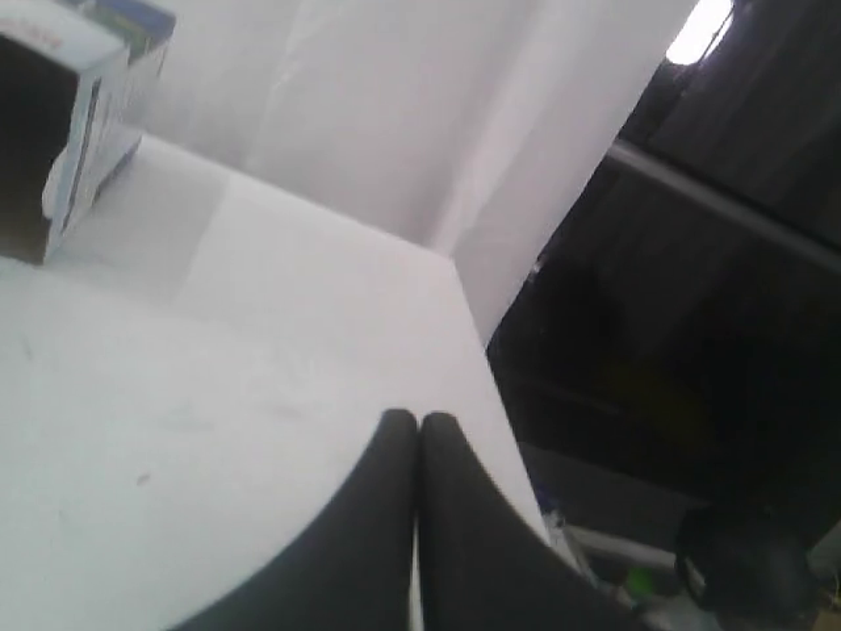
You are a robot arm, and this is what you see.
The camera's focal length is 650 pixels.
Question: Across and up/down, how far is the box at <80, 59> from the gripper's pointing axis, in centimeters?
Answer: left 20.3 / up 6.5

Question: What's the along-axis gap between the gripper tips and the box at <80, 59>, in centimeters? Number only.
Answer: 32.5

